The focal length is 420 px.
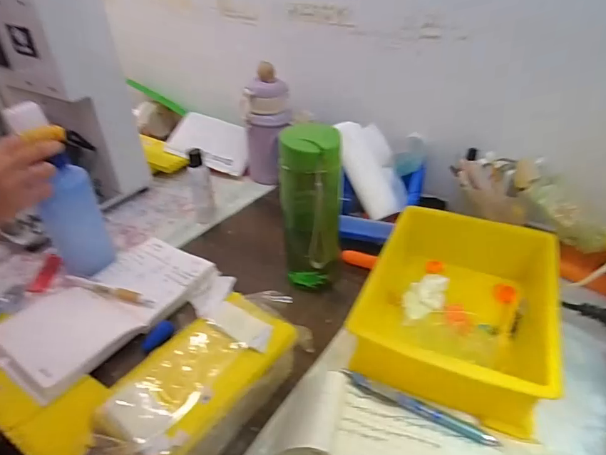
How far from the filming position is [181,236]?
0.652 metres

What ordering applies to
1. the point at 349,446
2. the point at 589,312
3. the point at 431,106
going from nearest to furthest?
the point at 349,446
the point at 589,312
the point at 431,106

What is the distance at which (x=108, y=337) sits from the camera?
0.460 metres

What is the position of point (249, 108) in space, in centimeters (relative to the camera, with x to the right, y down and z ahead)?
(-9.1, -20.1, 70.6)

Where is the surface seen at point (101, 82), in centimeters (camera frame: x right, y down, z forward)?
(-30.2, -21.7, 62.9)

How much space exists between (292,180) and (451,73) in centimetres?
30.1

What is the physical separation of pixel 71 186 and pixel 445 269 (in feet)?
1.604

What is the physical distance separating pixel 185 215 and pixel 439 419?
50.0cm

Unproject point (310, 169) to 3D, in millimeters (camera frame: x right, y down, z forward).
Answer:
(8, -61, 439)

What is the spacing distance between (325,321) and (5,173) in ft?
1.226

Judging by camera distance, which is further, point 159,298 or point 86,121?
point 86,121

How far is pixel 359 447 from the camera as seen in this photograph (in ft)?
1.168

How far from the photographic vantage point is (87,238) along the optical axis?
1.774 ft

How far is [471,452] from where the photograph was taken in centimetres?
35.1

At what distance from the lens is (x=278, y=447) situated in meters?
0.355

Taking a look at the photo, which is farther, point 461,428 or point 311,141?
point 311,141

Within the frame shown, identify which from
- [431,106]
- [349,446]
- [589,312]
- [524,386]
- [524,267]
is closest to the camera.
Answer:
[524,386]

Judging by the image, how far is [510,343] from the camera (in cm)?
43.6

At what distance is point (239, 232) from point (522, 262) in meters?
0.400

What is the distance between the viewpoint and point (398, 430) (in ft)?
1.219

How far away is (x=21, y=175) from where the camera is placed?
17.08 inches

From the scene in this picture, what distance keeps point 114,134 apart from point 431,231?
0.514 meters

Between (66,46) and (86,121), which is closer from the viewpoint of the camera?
(66,46)
